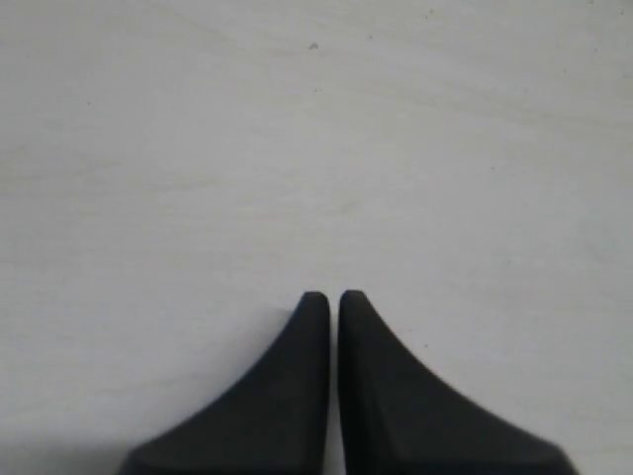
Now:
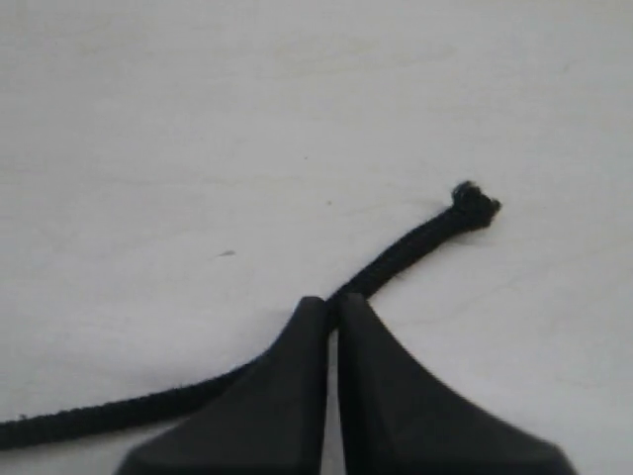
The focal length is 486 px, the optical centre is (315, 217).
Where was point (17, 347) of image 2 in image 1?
out of view
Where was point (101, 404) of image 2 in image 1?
out of view
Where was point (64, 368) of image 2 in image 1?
out of view
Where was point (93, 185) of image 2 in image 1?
out of view
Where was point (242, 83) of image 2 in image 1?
out of view
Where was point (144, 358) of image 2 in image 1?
out of view
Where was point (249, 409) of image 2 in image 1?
on the gripper
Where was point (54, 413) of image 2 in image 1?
out of view
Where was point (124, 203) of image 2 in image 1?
out of view
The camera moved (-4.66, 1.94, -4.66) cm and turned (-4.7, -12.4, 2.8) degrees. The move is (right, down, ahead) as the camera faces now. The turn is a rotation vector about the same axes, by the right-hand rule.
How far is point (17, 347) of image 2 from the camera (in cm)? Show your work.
Same point in image 1: out of view, so can't triangulate
Depth by eye ≈ 13.3 cm
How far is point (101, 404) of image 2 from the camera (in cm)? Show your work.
Same point in image 1: out of view, so can't triangulate
Depth by eye ≈ 12.9 cm
